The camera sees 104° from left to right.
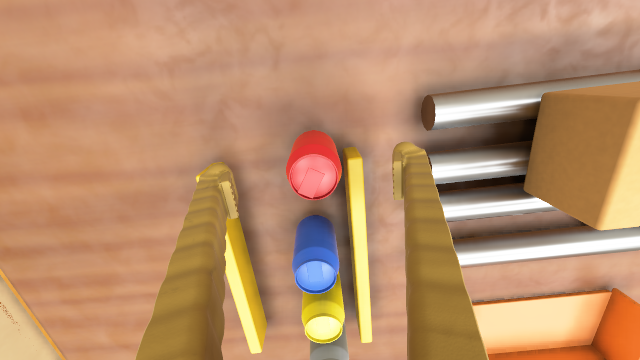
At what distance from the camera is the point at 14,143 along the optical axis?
0.28m

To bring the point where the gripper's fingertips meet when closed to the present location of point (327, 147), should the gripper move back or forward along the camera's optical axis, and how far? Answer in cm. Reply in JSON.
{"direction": "back", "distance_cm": 2.2}

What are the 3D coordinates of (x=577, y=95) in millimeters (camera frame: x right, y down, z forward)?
(205, -67, 202)

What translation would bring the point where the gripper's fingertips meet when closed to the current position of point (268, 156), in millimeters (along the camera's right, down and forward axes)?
(-53, -21, 56)

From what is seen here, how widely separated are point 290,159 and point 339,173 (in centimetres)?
4.2

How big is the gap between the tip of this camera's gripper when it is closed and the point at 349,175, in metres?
0.04

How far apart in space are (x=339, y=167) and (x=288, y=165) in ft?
0.14

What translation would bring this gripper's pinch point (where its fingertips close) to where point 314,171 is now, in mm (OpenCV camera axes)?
(2, -1, -30)

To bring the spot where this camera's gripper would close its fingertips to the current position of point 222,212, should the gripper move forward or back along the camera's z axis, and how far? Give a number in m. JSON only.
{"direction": "back", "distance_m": 0.059}

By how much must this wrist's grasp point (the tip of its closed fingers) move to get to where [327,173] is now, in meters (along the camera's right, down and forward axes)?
(0.012, 0.001, -0.028)

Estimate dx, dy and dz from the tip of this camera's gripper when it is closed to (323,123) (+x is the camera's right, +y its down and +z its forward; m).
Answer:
(0.010, -0.055, 0.043)

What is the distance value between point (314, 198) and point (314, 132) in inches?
3.04

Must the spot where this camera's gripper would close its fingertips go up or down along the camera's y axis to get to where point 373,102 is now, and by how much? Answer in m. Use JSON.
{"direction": "up", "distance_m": 0.076}

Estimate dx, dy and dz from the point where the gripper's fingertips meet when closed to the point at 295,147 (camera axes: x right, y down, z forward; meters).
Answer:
(-0.016, -0.023, -0.009)

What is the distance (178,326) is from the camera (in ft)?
0.25

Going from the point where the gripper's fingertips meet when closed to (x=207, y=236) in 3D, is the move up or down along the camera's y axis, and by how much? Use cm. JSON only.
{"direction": "down", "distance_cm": 3.4}

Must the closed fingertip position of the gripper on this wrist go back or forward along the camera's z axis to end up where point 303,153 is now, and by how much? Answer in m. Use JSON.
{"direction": "back", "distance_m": 0.031}

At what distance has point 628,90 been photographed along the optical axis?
0.19 metres

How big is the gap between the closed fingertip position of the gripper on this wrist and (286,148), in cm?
6.8

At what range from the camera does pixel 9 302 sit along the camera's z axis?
1.42m
